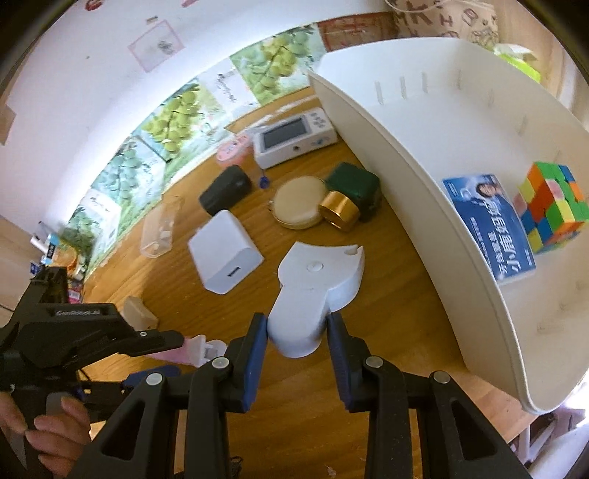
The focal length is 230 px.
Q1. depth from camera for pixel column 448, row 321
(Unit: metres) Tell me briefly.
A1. Estimated at 0.129 m.

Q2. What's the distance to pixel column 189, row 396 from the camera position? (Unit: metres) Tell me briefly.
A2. Looks like 0.062 m.

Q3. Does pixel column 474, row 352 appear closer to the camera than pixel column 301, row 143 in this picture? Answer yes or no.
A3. yes

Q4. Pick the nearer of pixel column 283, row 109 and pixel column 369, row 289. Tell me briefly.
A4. Pixel column 369, row 289, by the look of it.

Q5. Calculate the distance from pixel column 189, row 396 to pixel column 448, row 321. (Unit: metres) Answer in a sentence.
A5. It comes to 0.157 m.

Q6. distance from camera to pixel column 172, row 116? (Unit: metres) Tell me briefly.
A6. About 0.290 m.

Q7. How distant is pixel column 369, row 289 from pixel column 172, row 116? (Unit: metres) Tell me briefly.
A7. roughly 0.403 m

